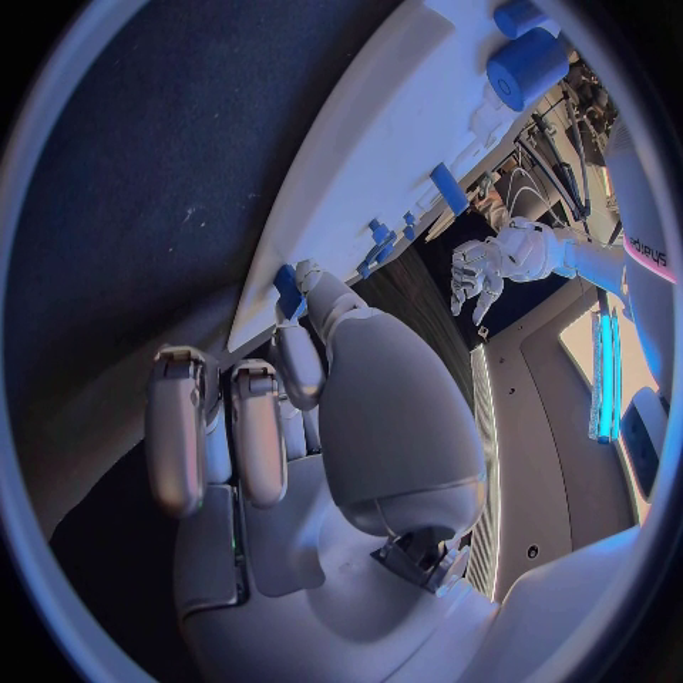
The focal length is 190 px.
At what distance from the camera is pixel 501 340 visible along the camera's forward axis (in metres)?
2.129

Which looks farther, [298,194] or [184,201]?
[298,194]

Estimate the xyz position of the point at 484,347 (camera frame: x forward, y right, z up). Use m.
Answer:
(2.357, 2.210, -0.079)

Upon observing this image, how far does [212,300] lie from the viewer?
0.099 m

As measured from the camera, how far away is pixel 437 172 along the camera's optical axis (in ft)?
0.393

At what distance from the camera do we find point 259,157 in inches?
2.08

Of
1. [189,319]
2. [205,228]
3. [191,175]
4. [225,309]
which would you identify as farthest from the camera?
[225,309]

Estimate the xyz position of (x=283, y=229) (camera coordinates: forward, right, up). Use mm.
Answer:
(88, -26, 44)

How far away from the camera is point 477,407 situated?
180.3 cm

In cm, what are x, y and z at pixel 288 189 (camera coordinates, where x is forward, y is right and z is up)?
(7.0, -2.0, 5.1)

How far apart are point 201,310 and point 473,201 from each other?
1.862 meters

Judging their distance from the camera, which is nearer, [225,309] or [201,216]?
[201,216]

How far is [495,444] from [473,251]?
6.004ft

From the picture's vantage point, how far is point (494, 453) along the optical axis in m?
1.265

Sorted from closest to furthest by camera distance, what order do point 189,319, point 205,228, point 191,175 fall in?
point 191,175, point 205,228, point 189,319

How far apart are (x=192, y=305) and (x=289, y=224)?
0.205 feet

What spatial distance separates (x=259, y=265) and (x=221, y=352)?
10.2 cm

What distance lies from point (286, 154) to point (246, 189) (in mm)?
19

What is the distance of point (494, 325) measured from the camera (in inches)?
88.44

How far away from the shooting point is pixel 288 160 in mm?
63

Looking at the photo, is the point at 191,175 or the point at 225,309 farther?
the point at 225,309

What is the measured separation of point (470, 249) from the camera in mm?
283

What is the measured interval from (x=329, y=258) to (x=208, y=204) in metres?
0.118
